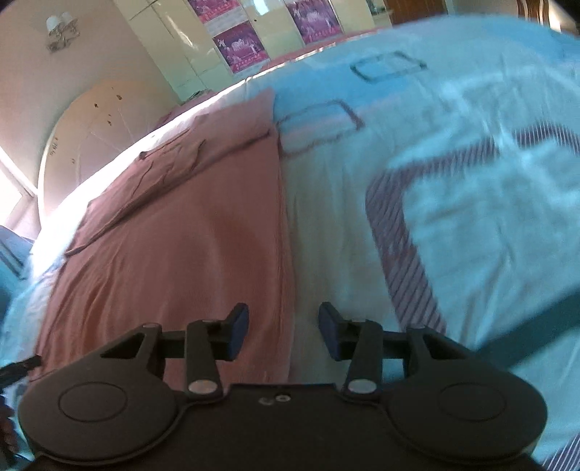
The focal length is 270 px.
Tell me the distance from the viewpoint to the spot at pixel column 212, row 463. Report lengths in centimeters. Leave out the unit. 3.5
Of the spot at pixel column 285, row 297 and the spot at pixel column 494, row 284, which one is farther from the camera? spot at pixel column 285, row 297
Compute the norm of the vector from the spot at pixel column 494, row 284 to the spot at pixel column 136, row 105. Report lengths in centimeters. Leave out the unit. 220.9
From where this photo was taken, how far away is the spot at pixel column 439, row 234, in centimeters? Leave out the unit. 15.1
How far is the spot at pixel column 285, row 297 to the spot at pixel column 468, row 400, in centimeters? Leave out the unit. 13.3
